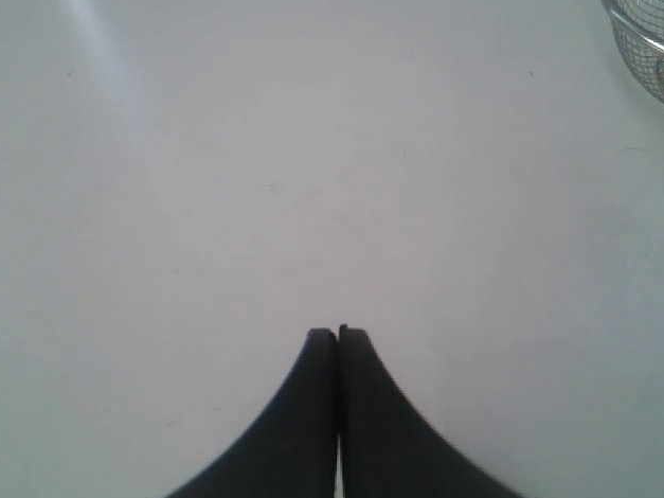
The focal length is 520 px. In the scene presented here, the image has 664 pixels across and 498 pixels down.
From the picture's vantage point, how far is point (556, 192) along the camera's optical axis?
11.30 inches

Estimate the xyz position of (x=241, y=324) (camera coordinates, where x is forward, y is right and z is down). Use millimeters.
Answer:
(250, -43, 36)

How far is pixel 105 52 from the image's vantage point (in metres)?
0.440

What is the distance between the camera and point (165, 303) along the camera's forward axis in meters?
0.261

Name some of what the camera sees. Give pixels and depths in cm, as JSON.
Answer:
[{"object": "basket", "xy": [641, 40], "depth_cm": 27.6}]

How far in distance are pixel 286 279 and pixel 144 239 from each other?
0.088 metres

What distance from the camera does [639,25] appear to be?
0.901ft

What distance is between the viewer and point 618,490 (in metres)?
0.191

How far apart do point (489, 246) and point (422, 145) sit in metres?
0.088

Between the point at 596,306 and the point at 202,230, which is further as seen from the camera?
the point at 202,230

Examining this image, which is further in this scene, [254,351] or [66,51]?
[66,51]

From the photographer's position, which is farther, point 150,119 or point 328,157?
point 150,119

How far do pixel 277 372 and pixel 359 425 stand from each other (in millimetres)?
160

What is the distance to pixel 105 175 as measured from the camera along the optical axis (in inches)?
13.00

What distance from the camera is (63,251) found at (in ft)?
0.953

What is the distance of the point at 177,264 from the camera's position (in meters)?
0.276

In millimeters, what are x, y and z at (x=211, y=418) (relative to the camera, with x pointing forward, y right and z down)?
(223, -51, 71)

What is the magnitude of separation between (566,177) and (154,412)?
24.4 cm
